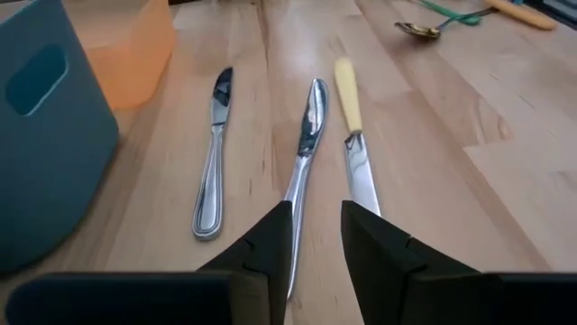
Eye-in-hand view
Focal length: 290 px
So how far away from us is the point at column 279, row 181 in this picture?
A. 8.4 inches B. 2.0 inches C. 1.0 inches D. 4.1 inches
A. 8.4 inches
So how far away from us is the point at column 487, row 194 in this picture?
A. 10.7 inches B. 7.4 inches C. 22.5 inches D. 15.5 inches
B. 7.4 inches
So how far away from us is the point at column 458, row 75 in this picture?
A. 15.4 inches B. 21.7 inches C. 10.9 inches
C. 10.9 inches
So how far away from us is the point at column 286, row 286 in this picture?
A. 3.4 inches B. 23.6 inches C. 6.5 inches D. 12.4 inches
A. 3.4 inches
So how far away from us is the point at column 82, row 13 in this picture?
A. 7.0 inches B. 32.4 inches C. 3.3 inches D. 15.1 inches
D. 15.1 inches
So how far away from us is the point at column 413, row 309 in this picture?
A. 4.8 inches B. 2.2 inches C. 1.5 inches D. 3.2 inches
B. 2.2 inches
